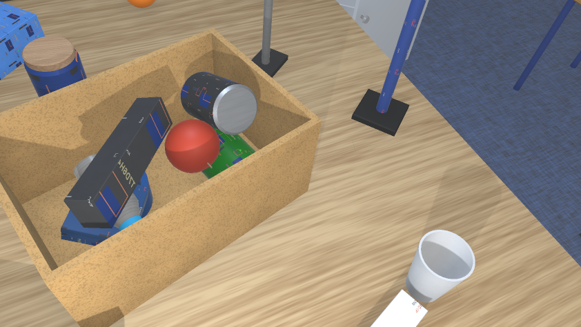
1. Is the can at pixel x=219, y=102 nearer the camera than the box at pixel x=119, y=164, or is it the reverse? Use a full sentence.
Between the can at pixel x=219, y=102 and the box at pixel x=119, y=164, the one more in the foreground is the box.
2. Is the cup at pixel x=441, y=260 nearer the camera than pixel x=457, y=119, or is it the reverse? Use a full sentence.
Between the cup at pixel x=441, y=260 and pixel x=457, y=119, the one more in the foreground is the cup at pixel x=441, y=260.
3. Is pixel x=70, y=234 nearer the camera than pixel x=14, y=193, or is it the reverse? Use a full sentence.
Between pixel x=70, y=234 and pixel x=14, y=193, the one more in the foreground is pixel x=70, y=234.
